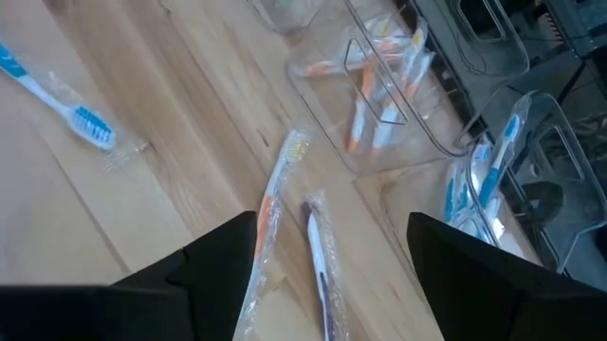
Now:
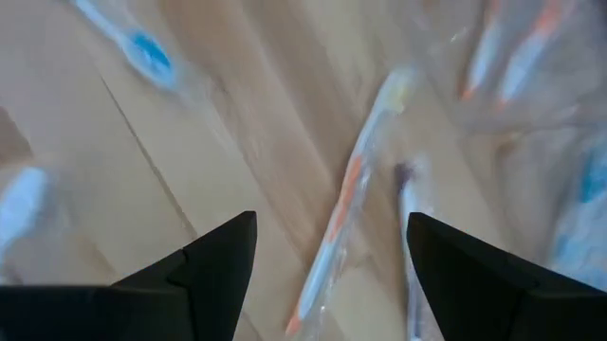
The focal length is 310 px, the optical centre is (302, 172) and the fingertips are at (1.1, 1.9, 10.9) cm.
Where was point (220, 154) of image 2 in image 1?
[153, 203]
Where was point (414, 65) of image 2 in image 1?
[309, 125]
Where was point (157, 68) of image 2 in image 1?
[98, 133]
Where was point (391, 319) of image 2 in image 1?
[309, 334]
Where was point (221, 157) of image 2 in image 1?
[153, 205]
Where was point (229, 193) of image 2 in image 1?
[161, 237]
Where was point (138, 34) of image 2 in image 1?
[81, 107]
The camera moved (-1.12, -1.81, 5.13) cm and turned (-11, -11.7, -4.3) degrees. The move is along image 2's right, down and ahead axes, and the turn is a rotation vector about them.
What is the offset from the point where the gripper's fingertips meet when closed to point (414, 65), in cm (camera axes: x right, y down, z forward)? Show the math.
Same point in image 1: (309, 125)
Lens distortion: small
Without the rotation = (309, 125) rotated by (11, 11.7, 4.3) degrees = (382, 62)
Parallax in x = 382 − 414 = -32 px
Pixels from centre = 382 − 302 = 80 px
Depth = (focal length × move right − pixels from centre × move ahead) / parallax = (310 × (-1.12) − 80 × 5.13) / (-32) = (-347.2 − 410.4) / (-32) = -757.6 / (-32) = 23.7 cm
Right of the camera = (x − centre x) × depth / focal length = (414 − 302) × 23.7 / 310 = 8.6 cm
Down from the camera = (y − centre y) × depth / focal length = (65 − 172) × 23.7 / 310 = -8.2 cm
From the fingertips = (right, down, depth) − fingertips = (8.6, -8.2, 23.7) − (1.1, 1.9, 10.9) = (7.5, -10.1, 12.8) cm
Would closing now pinch that exact spot? no
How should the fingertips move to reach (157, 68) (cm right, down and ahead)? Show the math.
Same point in image 1: (98, 133)
Lens distortion: small, but the point shifts too little to triangulate reliably
Depth ≈ 15.5 cm
Right of the camera = (x − centre x) × depth / focal length = (157 − 302) × 15.5 / 310 = -7.2 cm
Down from the camera = (y − centre y) × depth / focal length = (68 − 172) × 15.5 / 310 = -5.2 cm
From the fingertips = (right, down, depth) − fingertips = (-7.2, -5.2, 15.5) − (1.1, 1.9, 10.9) = (-8.3, -7.1, 4.6) cm
Would closing now pinch that exact spot? no
